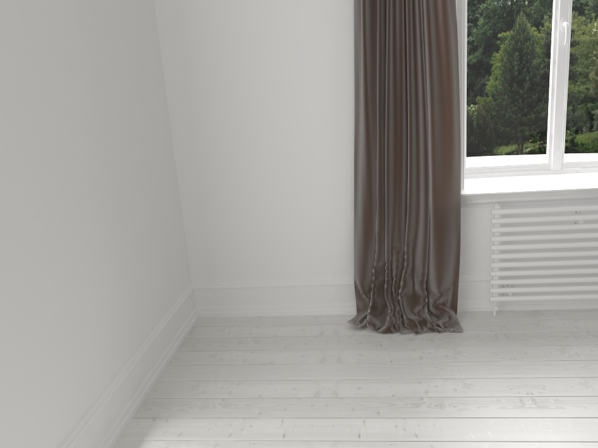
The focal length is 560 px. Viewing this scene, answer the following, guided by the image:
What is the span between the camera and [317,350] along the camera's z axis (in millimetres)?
2770

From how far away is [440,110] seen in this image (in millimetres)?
2708

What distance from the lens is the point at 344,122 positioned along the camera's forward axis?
9.51 feet

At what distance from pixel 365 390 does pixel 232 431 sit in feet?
1.95

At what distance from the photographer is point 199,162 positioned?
3.04 m

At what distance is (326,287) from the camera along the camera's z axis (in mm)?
3146

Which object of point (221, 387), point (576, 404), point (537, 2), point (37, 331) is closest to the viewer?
point (37, 331)

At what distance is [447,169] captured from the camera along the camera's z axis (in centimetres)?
276

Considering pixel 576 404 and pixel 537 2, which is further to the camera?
pixel 537 2

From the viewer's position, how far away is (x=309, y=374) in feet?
8.38

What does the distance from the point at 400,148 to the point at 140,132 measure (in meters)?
1.25

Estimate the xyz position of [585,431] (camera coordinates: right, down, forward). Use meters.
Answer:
(1.04, 0.76, 2.02)

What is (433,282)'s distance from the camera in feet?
9.56

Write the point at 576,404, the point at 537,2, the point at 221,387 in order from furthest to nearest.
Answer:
1. the point at 537,2
2. the point at 221,387
3. the point at 576,404

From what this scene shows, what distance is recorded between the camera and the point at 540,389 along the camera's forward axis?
2.30 metres

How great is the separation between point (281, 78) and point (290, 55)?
0.12 meters

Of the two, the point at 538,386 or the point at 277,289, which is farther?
the point at 277,289

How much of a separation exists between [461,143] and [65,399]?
85.0 inches

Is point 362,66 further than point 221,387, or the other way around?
point 362,66

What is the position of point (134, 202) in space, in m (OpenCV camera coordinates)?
(-0.73, -0.09, 2.50)

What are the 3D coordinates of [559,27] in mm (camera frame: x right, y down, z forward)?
(1380, -1041, 2965)

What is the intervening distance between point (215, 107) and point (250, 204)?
1.80 ft

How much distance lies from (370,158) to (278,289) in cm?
92
